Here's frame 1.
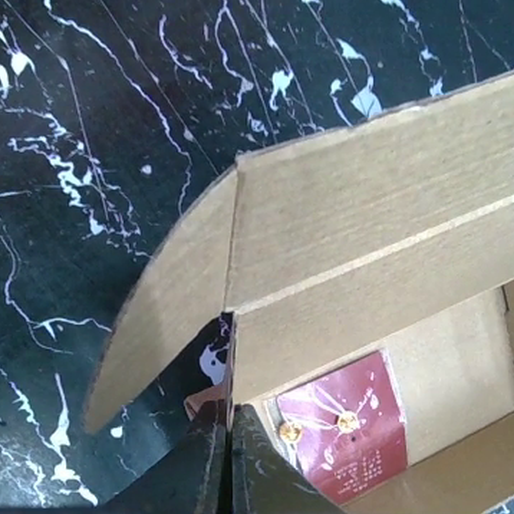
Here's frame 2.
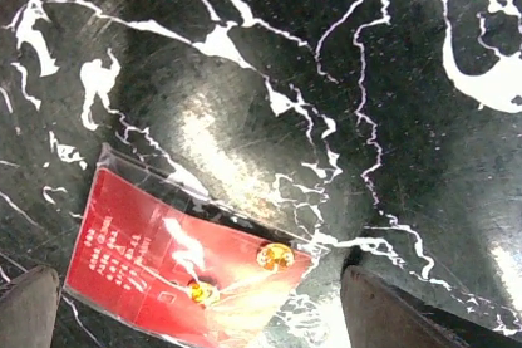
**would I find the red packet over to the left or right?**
left

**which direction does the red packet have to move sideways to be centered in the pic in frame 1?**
left

